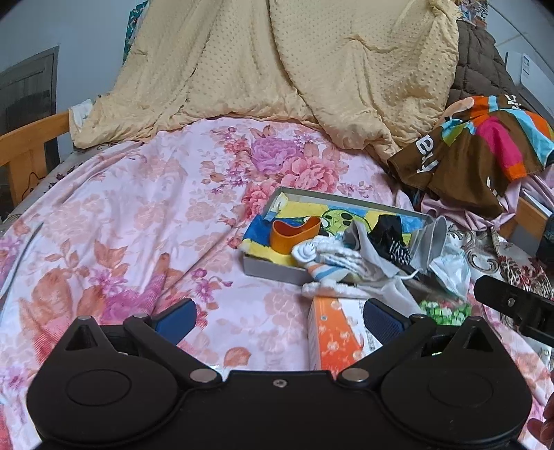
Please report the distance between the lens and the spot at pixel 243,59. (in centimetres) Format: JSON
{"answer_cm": 68.1}
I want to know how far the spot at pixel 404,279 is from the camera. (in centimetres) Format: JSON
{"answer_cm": 29.9}
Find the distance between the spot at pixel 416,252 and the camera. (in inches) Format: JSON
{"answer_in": 13.4}
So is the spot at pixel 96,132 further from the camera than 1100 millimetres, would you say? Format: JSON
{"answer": false}
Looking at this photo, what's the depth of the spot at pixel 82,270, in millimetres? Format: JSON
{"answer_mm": 235}
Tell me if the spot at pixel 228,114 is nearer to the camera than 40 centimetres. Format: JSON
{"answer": false}
